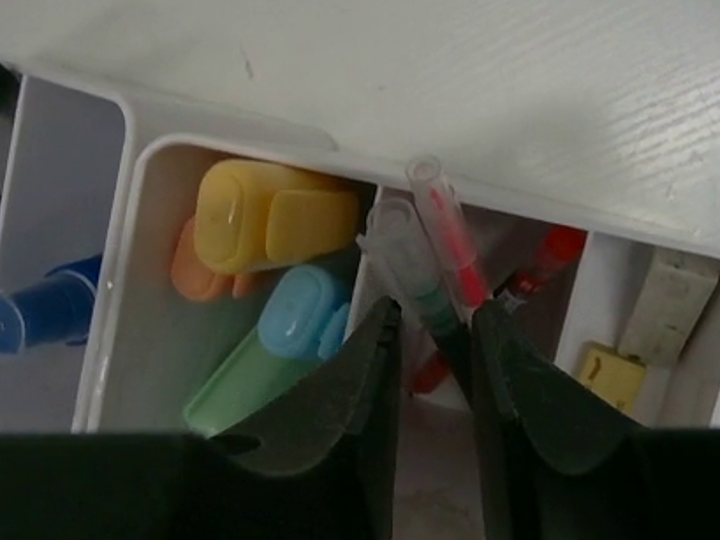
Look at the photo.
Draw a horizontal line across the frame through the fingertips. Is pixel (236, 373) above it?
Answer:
Nope.
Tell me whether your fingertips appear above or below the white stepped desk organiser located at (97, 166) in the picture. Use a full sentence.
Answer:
The fingertips appear below the white stepped desk organiser located at (97, 166) in the picture.
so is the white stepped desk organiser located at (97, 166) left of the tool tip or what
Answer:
yep
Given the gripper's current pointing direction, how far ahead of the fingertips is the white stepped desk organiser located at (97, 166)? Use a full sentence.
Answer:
The forward offset of the white stepped desk organiser located at (97, 166) from the gripper's fingertips along the gripper's pointing direction is 49mm.
